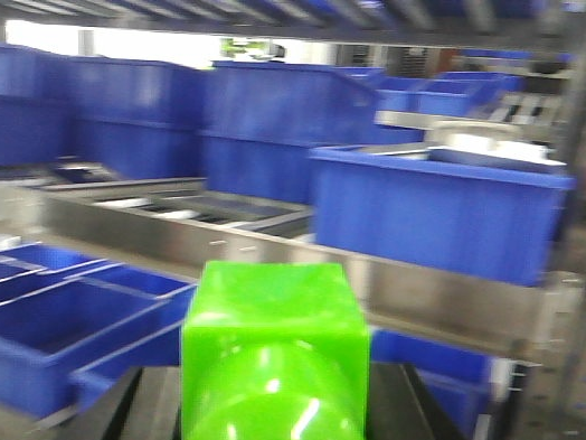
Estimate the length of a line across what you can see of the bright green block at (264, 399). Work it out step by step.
Actual size ≈ 3.2 cm
Edge pixels: (181, 399), (367, 399)
Size in pixels = 367 - 181 = 186 px
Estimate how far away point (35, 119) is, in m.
1.46
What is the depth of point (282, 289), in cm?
11.1
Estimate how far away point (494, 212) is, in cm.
75.2
